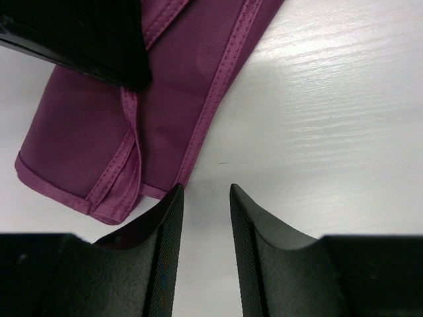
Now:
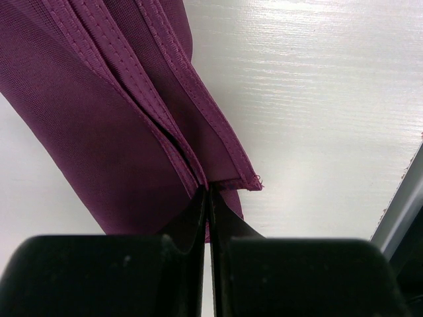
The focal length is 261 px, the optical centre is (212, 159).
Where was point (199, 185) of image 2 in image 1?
moved
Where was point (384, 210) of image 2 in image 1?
out of view
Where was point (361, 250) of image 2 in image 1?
on the gripper
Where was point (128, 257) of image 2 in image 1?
on the gripper
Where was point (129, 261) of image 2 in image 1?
on the gripper
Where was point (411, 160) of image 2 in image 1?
out of view
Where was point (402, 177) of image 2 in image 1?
out of view
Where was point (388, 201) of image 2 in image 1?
out of view
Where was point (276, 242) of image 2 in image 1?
on the gripper
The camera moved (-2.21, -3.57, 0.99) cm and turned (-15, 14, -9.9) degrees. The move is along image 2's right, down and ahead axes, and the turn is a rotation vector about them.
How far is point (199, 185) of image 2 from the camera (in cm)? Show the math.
Match in image 1: it moved, so can't triangulate
Depth by eye ≈ 13.9 cm
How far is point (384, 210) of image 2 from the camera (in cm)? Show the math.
Match in image 1: out of view, so can't triangulate
Depth by eye ≈ 16.3 cm
